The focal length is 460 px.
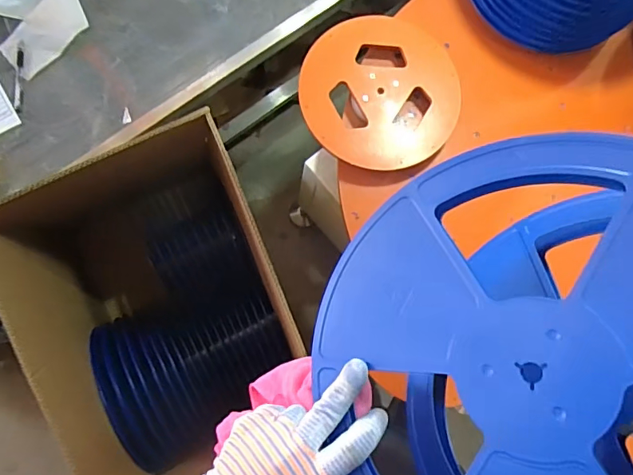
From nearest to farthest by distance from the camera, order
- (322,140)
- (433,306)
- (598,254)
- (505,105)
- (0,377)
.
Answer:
(598,254), (433,306), (322,140), (505,105), (0,377)

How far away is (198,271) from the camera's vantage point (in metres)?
0.883

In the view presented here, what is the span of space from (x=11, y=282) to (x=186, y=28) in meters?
0.563

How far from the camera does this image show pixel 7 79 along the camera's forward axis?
872mm

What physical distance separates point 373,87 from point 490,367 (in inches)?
23.74

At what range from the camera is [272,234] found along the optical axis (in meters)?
1.275

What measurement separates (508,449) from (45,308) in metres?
0.725

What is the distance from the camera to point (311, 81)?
78.9cm

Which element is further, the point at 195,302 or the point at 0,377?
the point at 0,377

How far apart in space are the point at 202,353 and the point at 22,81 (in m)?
0.611

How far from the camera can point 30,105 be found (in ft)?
2.800

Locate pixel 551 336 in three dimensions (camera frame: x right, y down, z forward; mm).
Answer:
(151, 64, 297)

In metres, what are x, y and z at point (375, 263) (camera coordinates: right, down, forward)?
(0.047, 0.021, 0.373)

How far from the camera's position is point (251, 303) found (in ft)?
3.067

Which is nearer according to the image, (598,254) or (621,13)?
(598,254)

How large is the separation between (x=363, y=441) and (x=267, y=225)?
3.199 ft

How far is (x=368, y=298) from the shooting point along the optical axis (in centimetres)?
36.7

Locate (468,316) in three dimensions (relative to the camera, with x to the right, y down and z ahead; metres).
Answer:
(0.107, 0.056, 0.326)

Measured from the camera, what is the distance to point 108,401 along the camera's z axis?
2.742 feet

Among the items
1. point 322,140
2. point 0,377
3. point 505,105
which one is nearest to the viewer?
point 322,140

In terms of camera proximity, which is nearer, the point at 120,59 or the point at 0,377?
the point at 120,59

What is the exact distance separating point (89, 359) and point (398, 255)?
721 millimetres

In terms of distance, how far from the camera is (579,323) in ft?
0.955
